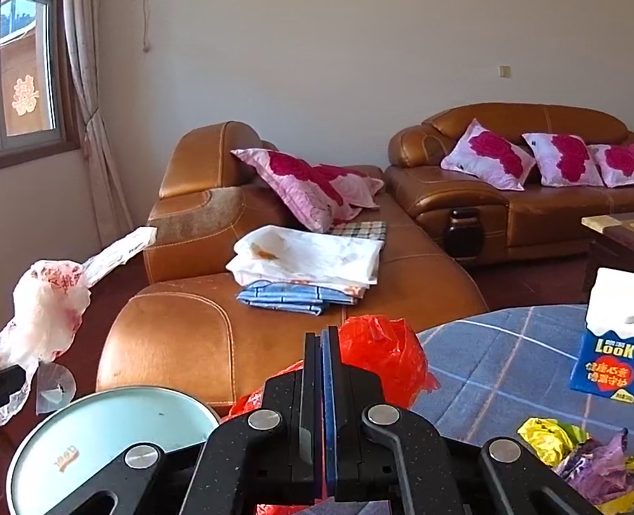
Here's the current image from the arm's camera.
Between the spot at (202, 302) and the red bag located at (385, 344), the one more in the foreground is the red bag located at (385, 344).
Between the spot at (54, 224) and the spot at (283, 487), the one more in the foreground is the spot at (283, 487).
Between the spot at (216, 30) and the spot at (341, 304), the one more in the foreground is the spot at (341, 304).
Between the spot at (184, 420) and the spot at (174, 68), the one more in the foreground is the spot at (184, 420).
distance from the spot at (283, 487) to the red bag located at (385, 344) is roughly 7.8 cm
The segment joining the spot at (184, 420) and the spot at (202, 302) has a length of 66.0 cm.
